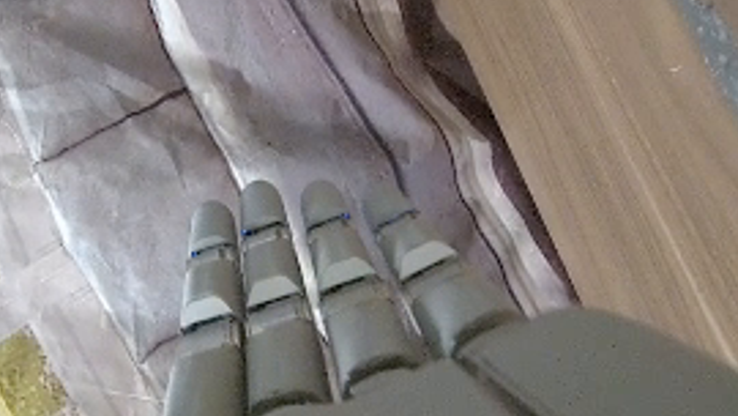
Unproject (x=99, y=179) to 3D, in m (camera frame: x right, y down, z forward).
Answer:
(-0.223, -0.023, 0.474)

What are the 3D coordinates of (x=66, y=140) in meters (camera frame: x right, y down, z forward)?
(-0.258, -0.054, 0.486)

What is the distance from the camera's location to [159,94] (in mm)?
518

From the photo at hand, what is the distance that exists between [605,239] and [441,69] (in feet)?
0.675

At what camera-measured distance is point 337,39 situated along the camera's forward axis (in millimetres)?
528

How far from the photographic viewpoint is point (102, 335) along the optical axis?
0.476 meters

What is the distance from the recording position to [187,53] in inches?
21.36

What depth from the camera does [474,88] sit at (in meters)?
0.569

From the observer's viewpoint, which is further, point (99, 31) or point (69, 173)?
point (99, 31)

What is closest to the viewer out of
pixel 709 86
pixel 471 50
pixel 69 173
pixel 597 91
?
pixel 709 86

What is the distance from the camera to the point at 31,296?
450 millimetres

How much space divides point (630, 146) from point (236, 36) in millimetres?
326

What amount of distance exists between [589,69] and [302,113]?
9.39 inches

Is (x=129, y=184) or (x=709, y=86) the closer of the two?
(x=709, y=86)

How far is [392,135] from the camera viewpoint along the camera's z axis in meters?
0.531

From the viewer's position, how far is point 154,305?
493mm

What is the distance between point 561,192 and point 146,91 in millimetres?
338

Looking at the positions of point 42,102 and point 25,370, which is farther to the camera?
point 42,102

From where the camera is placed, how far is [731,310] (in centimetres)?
32.8

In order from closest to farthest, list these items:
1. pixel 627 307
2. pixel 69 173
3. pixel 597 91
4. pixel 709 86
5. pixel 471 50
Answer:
pixel 709 86, pixel 597 91, pixel 627 307, pixel 69 173, pixel 471 50

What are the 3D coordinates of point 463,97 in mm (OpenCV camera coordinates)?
(73, -85, 567)

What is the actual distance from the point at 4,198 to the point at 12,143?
48mm

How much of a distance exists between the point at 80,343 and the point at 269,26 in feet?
0.968
